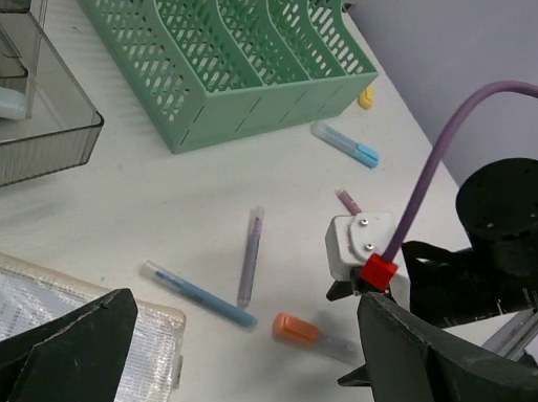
### To check whether a tray fits between them, you run a ruler from the orange marker seen at <299, 329> toward the blue pen seen at <200, 294>. Which way in the picture does it point, right or left?
left

### If the image is turned a quarter turn counterclockwise, does the orange marker seen at <299, 329> end up lower or higher than the blue pen seen at <200, 294>?
higher

